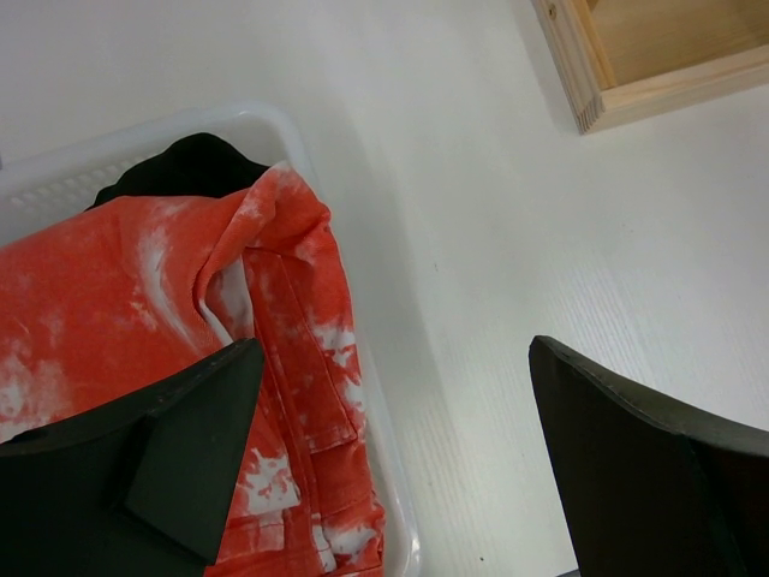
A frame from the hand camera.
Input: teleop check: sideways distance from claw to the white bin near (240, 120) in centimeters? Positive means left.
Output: 10.7
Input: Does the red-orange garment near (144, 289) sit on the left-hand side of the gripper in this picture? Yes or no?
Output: yes
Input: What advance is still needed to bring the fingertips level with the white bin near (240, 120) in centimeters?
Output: 21.6
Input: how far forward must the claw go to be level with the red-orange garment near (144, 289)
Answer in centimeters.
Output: 8.0
